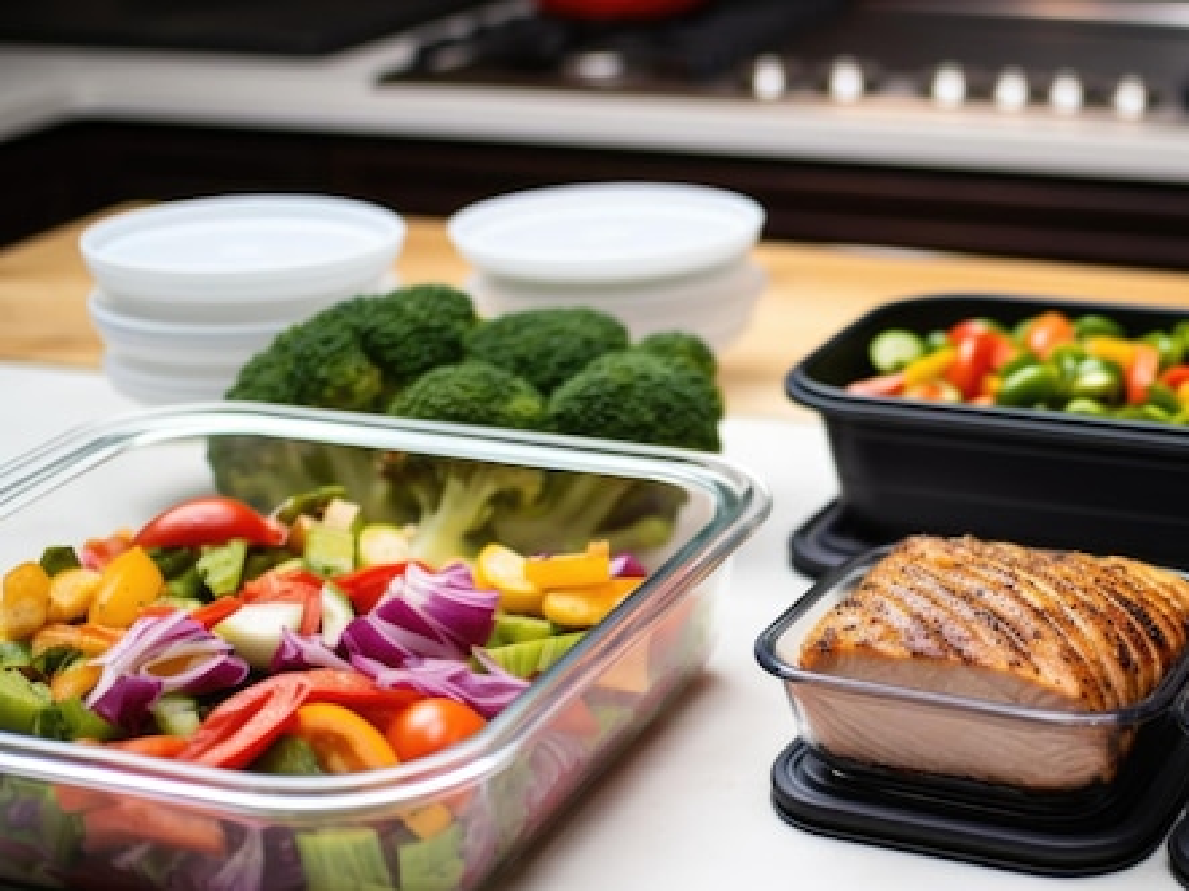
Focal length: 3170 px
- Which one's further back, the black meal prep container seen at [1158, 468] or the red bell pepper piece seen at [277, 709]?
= black meal prep container
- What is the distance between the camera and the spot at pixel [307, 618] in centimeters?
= 80.4
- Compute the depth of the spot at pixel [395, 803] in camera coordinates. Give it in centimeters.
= 71.3
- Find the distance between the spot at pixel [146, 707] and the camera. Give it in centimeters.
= 76.5
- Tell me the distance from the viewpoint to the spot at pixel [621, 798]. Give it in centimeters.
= 80.7
